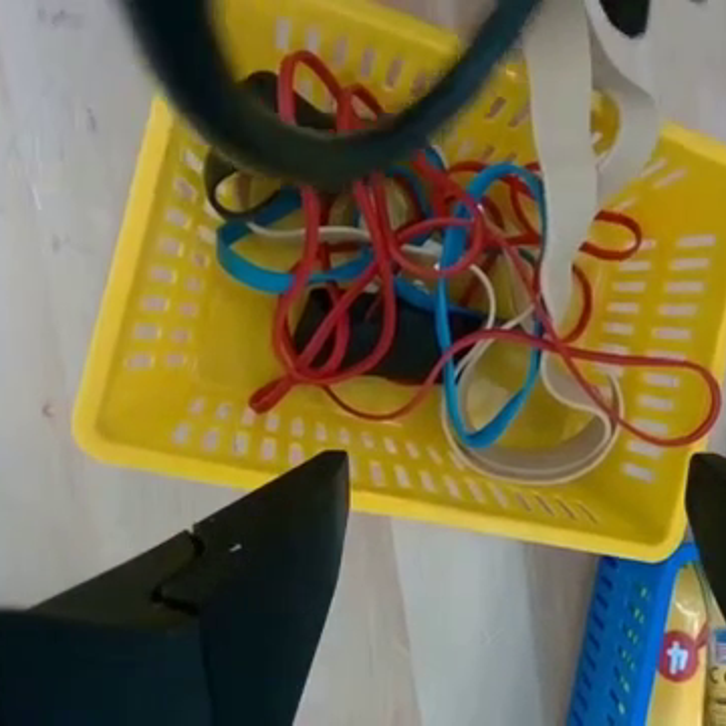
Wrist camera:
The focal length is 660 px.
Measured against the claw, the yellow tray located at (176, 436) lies left.
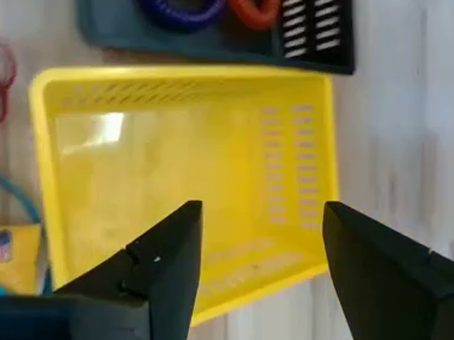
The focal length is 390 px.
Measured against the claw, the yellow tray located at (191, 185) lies left.
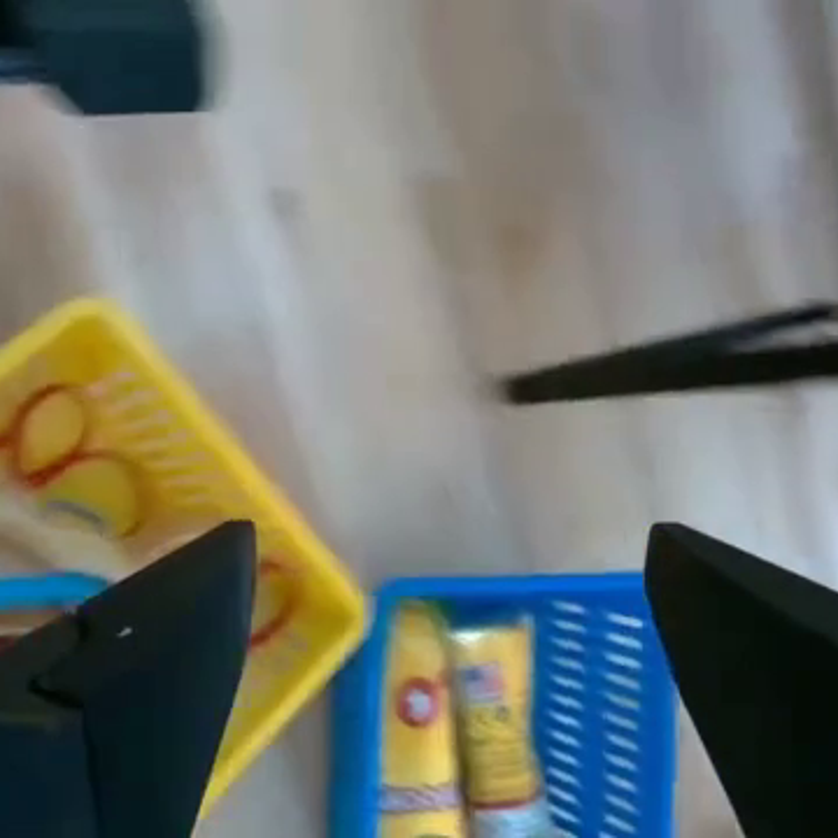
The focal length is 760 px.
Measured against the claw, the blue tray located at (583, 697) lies right.
